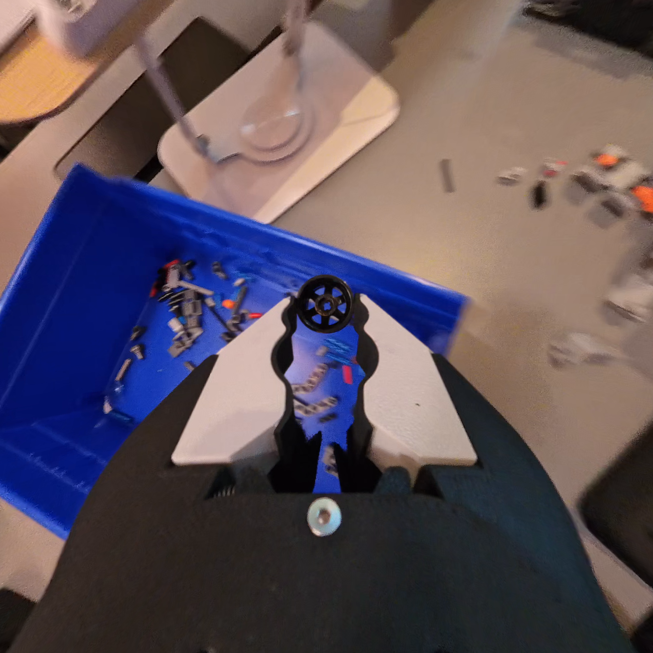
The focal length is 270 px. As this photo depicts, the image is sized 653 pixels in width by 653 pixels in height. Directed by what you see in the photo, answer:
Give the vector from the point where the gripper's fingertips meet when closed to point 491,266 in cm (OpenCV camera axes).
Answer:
(14.8, -3.8, 9.5)

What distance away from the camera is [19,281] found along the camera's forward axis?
18.8cm

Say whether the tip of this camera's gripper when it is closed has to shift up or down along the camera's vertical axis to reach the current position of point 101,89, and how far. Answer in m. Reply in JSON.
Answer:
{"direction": "up", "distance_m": 0.271}

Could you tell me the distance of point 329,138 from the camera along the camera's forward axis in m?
0.280

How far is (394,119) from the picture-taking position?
0.275 meters

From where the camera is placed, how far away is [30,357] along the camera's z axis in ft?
0.685

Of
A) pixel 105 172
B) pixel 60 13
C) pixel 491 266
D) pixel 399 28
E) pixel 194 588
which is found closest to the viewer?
pixel 194 588

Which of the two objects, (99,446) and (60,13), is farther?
(99,446)

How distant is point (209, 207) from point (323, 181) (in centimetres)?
14.7

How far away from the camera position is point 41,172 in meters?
0.327

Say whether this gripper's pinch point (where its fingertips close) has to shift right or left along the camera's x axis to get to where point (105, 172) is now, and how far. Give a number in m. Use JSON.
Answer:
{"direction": "left", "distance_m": 0.254}

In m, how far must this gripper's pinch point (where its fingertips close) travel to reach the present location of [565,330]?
0.219

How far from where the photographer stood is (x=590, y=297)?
23.3 centimetres

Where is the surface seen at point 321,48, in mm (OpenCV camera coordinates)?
(-5, -299, 295)

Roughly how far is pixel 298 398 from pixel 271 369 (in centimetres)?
17.2

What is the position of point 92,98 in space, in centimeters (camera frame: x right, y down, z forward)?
(-28.3, -27.6, 33.2)

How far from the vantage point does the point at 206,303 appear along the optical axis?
0.270 m

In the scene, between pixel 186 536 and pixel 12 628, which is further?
pixel 12 628

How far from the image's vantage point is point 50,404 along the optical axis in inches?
9.17

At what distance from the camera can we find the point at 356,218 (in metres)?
0.270

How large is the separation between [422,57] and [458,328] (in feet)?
0.923

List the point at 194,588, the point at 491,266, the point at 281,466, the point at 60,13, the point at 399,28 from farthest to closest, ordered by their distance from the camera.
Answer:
the point at 399,28, the point at 491,266, the point at 281,466, the point at 60,13, the point at 194,588

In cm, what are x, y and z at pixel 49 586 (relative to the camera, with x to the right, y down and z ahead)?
(-4.5, 4.2, 4.4)

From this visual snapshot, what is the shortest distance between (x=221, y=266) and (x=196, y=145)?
4.47 inches

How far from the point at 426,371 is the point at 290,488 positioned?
183 millimetres

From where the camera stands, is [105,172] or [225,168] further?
[105,172]

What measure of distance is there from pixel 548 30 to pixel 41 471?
57.1 cm
